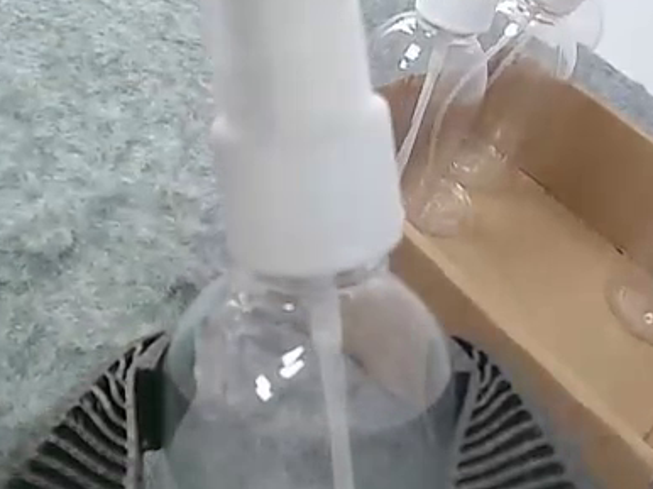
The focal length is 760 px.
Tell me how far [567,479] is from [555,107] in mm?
275

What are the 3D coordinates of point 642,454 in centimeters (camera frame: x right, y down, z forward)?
(8.0, 5.3, 19.9)

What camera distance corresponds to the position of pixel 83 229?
26.6cm

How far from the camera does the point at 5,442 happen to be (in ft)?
0.69

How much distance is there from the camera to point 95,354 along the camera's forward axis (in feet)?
0.77

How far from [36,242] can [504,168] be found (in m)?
0.21

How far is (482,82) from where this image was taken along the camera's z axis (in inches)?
9.99

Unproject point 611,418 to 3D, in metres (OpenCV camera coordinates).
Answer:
(0.075, 0.046, 0.204)

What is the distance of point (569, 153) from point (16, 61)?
0.803ft

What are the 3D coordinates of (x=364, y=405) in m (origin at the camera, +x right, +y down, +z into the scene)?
(0.005, 0.022, 0.104)

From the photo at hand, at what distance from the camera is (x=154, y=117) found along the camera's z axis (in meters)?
0.32

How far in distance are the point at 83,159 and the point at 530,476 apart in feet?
0.77

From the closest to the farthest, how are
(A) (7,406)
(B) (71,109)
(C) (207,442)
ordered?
(C) (207,442)
(A) (7,406)
(B) (71,109)

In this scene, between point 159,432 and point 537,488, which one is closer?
point 537,488

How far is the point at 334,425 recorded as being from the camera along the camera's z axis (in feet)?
0.34

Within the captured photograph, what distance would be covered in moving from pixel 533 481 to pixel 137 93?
0.27m

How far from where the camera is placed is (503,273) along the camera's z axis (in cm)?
31.5

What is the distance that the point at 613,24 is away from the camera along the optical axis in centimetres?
47.6

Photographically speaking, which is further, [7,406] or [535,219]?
[535,219]

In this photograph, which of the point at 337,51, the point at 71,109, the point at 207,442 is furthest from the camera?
the point at 71,109

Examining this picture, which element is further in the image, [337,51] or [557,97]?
[557,97]

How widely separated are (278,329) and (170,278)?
168 millimetres

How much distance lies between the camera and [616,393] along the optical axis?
0.29m
